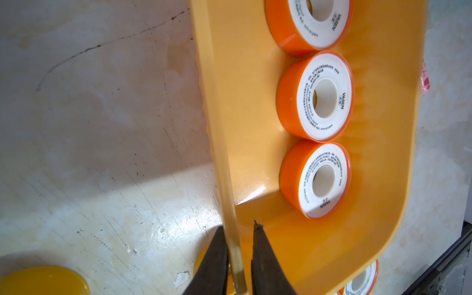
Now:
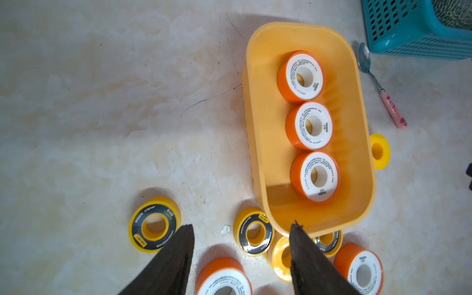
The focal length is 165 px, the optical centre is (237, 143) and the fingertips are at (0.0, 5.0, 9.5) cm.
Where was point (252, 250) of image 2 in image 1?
out of view
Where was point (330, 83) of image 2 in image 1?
[358, 18]
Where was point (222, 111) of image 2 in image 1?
[149, 73]
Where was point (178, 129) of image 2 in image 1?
[39, 122]
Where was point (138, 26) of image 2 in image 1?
out of view
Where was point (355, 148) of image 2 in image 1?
[382, 136]
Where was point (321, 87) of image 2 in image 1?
[345, 23]
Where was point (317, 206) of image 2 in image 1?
[316, 221]
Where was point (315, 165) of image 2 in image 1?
[320, 164]
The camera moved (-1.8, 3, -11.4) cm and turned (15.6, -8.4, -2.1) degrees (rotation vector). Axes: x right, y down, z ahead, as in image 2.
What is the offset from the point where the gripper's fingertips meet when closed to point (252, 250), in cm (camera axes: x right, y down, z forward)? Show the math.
Match in image 1: out of view, so can't triangulate
Estimated depth: about 21.4 cm
Right of the camera: about 2.0 cm
Down from the camera: about 13.1 cm
From the fingertips = (right, down, depth) - fingertips = (2.0, 13.1, 21.4) - (0.0, 5.0, 9.5) = (2.0, 8.1, 11.9) cm
Between the fingers? no
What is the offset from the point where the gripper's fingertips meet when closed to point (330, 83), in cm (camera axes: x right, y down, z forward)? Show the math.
Match in image 1: (358, 18)
Lens distortion: small
Corrected for the turn = (358, 18) rotated by (-15.6, 8.4, 2.1) degrees = (380, 72)
Disparity in x = 380 - 330 = 50 px
Pixels from centre = 380 - 237 = 143 px
Depth = (focal length * move right - pixels from centre * move ahead) / disparity = (165 * (-1.8) - 143 * (-11.4)) / 50 = (-297 - (-1630.2)) / 50 = 1333.2 / 50 = 26.7 cm
Right of the camera: about 15.1 cm
Down from the camera: about -8.9 cm
From the fingertips = (right, down, depth) - fingertips = (15.1, -8.9, 26.7) - (0.0, 5.0, 9.5) = (15.1, -13.9, 17.2) cm
Between the fingers? no
